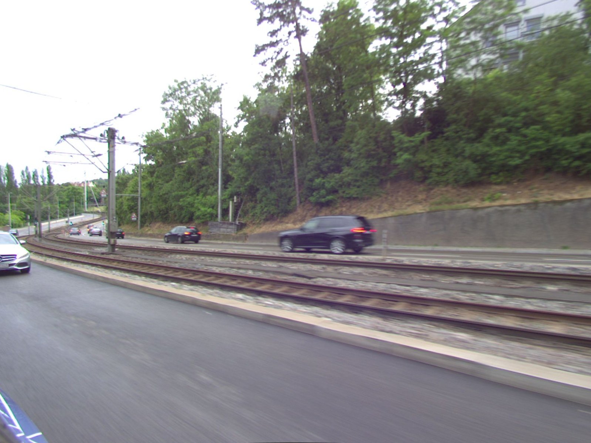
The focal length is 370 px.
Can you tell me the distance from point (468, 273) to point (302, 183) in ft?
68.7

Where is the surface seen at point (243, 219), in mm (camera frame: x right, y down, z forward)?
(-4735, -185, 33773)

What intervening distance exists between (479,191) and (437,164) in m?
2.91

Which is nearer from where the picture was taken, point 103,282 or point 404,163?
point 103,282

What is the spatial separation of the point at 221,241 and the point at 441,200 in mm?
19297

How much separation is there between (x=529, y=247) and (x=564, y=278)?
10.7 meters

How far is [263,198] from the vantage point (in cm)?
3271

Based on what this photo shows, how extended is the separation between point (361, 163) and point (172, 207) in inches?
903

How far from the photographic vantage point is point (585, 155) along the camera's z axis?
58.3 ft

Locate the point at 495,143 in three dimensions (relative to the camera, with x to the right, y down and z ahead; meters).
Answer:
(11.41, -4.36, 21.02)

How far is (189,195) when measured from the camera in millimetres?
39182

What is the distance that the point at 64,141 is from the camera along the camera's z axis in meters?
20.1

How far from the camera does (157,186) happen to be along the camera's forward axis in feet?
153

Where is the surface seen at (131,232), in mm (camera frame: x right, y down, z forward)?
(-25790, 1626, 57911)

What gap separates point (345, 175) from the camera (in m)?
26.7

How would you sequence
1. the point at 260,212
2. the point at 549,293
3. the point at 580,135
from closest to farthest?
the point at 549,293 → the point at 580,135 → the point at 260,212

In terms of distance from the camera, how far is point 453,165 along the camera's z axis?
2185cm

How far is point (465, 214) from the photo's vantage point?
19132 mm

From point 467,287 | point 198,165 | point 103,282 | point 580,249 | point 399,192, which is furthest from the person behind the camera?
point 198,165

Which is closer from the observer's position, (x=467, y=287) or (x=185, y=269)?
(x=467, y=287)

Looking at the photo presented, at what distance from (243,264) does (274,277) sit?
8.68 feet

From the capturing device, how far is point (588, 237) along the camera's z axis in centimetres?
1605
